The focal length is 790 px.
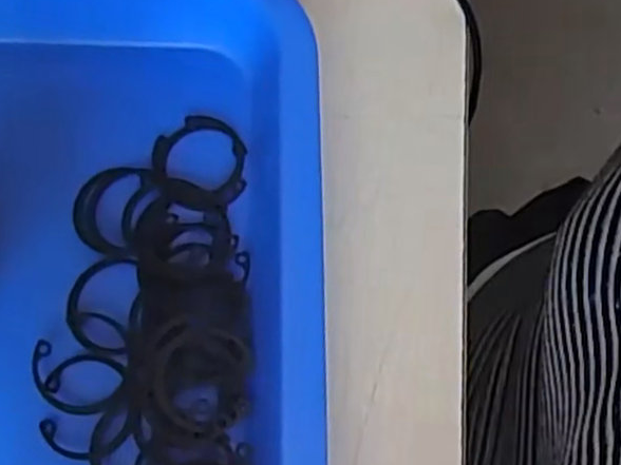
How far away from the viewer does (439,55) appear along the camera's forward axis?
1.114ft

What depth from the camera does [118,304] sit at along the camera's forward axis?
0.286 meters

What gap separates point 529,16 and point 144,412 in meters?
0.939

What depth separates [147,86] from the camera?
316 millimetres

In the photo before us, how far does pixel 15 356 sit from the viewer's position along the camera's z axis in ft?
0.920

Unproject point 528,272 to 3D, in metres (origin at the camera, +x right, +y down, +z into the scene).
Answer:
(0.127, 0.023, 0.476)

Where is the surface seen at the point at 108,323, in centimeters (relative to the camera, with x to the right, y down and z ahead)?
(-7.3, 3.3, 28.4)

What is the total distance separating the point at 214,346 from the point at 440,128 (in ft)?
0.422

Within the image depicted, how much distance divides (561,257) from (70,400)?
0.179 m

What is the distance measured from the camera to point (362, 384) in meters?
0.295

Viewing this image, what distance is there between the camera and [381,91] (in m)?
0.334

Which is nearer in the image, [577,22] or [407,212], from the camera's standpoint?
[407,212]

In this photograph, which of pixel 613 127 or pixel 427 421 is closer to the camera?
pixel 427 421

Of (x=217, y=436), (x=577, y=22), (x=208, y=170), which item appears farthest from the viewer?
(x=577, y=22)

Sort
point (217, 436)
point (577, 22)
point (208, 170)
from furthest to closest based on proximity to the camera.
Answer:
1. point (577, 22)
2. point (208, 170)
3. point (217, 436)

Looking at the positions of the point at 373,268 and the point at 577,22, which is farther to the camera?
the point at 577,22

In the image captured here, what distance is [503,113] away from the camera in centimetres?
115.5

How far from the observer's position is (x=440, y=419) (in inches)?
11.82

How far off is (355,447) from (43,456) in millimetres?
110

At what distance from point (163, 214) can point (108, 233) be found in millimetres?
22

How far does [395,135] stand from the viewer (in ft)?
1.065

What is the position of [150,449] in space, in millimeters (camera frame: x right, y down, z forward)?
(-55, 75, 271)

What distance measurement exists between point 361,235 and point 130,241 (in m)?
0.090
